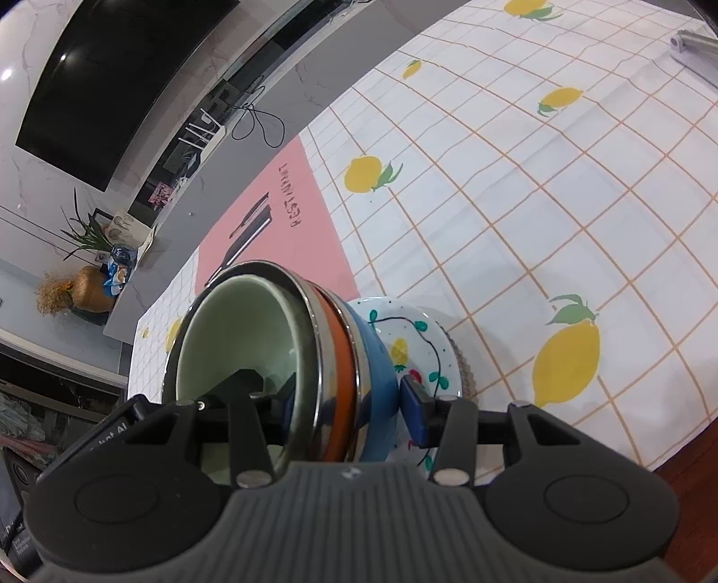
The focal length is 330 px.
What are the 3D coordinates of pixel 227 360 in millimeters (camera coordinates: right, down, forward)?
(-64, 29, 161)

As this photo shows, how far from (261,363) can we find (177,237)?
1.74m

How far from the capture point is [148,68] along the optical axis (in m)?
1.01

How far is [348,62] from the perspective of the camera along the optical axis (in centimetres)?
115.9

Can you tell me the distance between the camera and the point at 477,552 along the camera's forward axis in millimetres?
36

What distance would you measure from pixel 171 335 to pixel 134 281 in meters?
1.55

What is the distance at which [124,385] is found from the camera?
207.5 cm

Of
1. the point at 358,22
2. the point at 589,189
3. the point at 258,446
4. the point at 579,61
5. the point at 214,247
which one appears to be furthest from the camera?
the point at 358,22

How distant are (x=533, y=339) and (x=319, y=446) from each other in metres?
0.14

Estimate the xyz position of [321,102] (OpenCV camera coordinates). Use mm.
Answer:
(-142, -873, 1282)

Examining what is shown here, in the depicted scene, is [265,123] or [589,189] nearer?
[589,189]

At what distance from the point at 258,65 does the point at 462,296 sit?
5.378ft

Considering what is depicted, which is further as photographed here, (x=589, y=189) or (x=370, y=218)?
(x=370, y=218)

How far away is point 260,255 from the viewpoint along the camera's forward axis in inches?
16.59

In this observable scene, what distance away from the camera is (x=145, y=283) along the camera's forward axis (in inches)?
69.10

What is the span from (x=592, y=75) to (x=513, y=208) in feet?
0.56

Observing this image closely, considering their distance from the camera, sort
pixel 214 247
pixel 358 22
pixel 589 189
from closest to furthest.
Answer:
pixel 589 189 → pixel 214 247 → pixel 358 22

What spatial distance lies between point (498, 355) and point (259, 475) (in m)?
0.17

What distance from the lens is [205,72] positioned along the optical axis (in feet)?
3.96

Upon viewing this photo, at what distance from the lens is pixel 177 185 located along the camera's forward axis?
154.8 centimetres

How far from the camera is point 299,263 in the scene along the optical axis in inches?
13.99

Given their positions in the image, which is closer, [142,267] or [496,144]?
[496,144]

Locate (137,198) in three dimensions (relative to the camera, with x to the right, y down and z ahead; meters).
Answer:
(-1.258, -0.604, 1.595)
